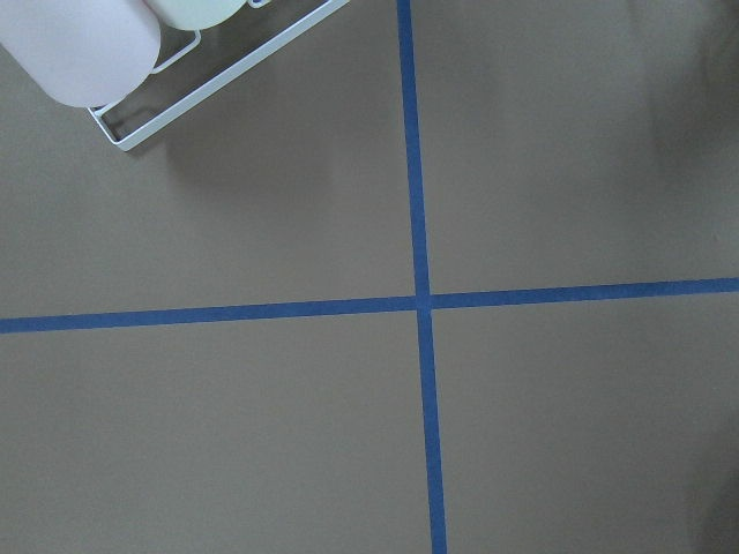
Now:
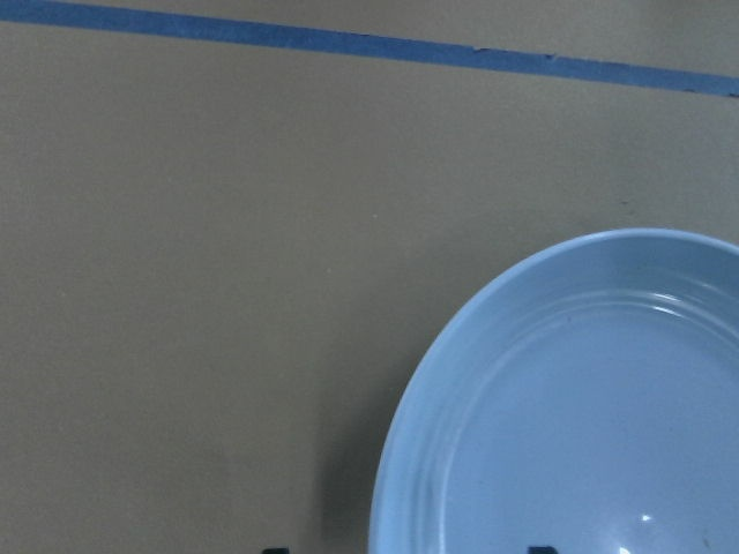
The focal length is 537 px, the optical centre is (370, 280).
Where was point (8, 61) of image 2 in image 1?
[500, 327]
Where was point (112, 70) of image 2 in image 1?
[550, 325]
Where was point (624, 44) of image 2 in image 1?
out of view
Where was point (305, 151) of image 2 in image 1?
[652, 356]
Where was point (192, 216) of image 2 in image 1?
[602, 398]
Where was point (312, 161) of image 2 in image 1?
[657, 361]
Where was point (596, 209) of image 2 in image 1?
out of view
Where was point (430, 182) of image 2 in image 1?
[720, 365]
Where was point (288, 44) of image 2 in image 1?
[635, 295]
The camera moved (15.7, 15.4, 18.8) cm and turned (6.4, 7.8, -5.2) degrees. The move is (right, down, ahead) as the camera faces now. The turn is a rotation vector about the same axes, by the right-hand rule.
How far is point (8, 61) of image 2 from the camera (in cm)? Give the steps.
Same point in image 1: (500, 327)
Lens distortion: small
With the camera's turn undone = (500, 327) rotated by (-6.4, -7.8, 5.2) degrees = (419, 395)
Disparity in x = 419 - 8 = 411 px
Pixels from centre = 419 - 370 = 49 px
Depth = (focal length * move right - pixels from centre * move ahead) / disparity = (537 * 15.7 - 49 * 18.8) / 411 = (8430.9 - 921.2) / 411 = 7509.7 / 411 = 18.3 cm
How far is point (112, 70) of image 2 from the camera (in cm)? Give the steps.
Same point in image 1: (550, 325)
Lens distortion: small
With the camera's turn undone = (550, 325) rotated by (-6.4, -7.8, 5.2) degrees = (467, 396)
Disparity in x = 467 - 112 = 355 px
Pixels from centre = 467 - 370 = 97 px
Depth = (focal length * move right - pixels from centre * move ahead) / disparity = (537 * 15.7 - 97 * 18.8) / 355 = (8430.9 - 1823.6) / 355 = 6607.3 / 355 = 18.6 cm
